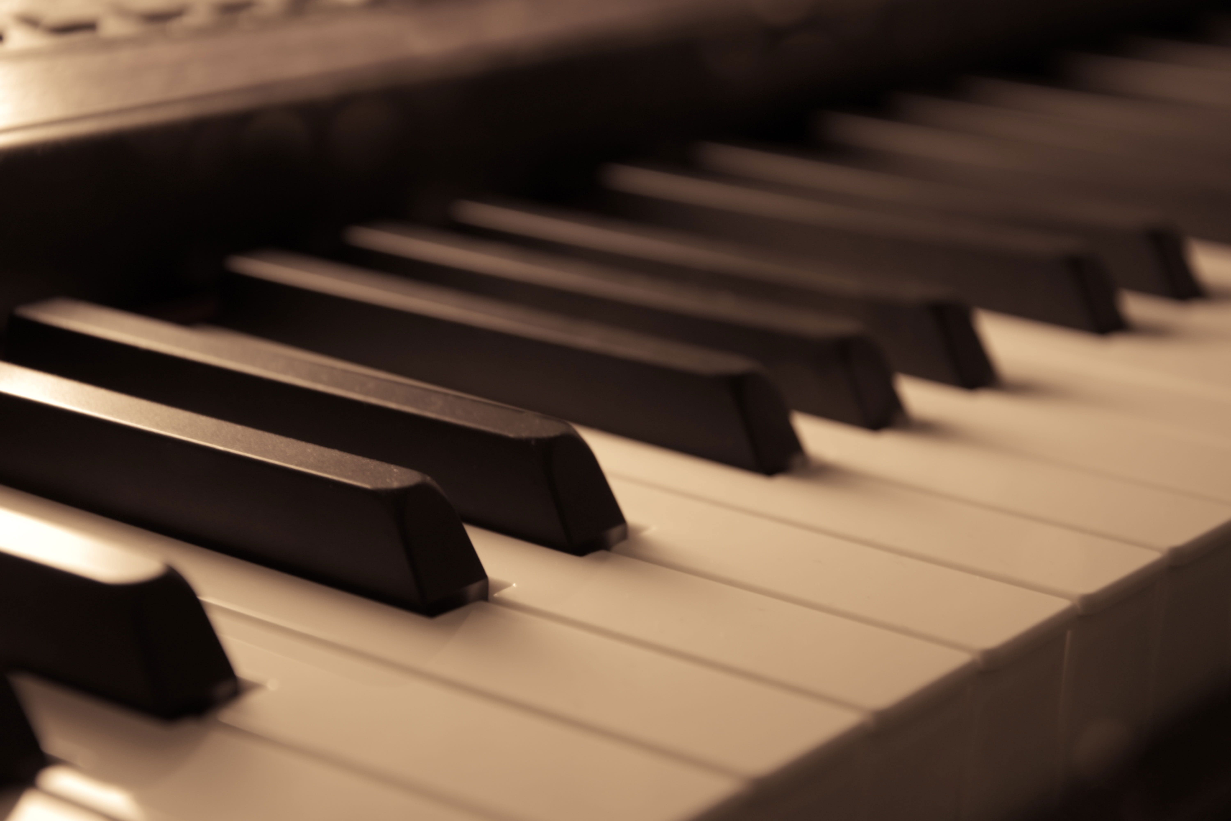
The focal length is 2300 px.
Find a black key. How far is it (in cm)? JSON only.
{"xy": [340, 417], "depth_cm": 25.6}
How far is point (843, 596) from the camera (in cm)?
23.6
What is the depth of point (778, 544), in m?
0.247
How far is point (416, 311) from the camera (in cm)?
29.1
